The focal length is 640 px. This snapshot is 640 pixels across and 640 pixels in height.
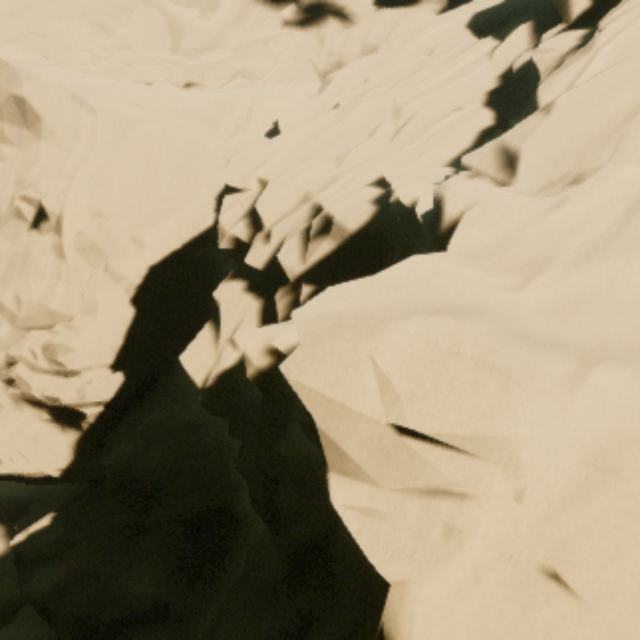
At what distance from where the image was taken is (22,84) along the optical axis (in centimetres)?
2095

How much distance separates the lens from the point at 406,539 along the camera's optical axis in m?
5.38

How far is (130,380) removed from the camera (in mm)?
20954

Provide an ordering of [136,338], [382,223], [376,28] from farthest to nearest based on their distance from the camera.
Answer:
1. [376,28]
2. [136,338]
3. [382,223]

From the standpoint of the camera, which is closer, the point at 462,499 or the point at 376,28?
the point at 462,499

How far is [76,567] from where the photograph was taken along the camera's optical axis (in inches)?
753

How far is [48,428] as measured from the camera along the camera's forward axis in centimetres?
2216

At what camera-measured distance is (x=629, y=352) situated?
259 inches

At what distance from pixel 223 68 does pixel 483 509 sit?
2722 cm

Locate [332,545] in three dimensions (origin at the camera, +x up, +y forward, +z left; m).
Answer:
(-2.66, 7.21, -0.16)

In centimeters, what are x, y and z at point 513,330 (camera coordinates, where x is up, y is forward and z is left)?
(-11, 556, -175)

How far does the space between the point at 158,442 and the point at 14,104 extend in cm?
1100

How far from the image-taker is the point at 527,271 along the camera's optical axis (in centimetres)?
677

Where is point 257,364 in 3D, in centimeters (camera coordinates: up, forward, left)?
(-63, 837, 75)

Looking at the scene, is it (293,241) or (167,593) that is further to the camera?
(167,593)

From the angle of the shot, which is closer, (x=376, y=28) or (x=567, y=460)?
(x=567, y=460)

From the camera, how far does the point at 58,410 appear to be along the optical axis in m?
22.1

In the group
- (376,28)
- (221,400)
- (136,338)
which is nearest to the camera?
(221,400)

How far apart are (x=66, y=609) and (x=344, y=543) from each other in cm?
1483

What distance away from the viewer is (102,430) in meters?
21.7

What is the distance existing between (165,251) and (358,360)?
17.0m

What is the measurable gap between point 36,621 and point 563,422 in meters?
23.3

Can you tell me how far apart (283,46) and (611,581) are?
95.7ft
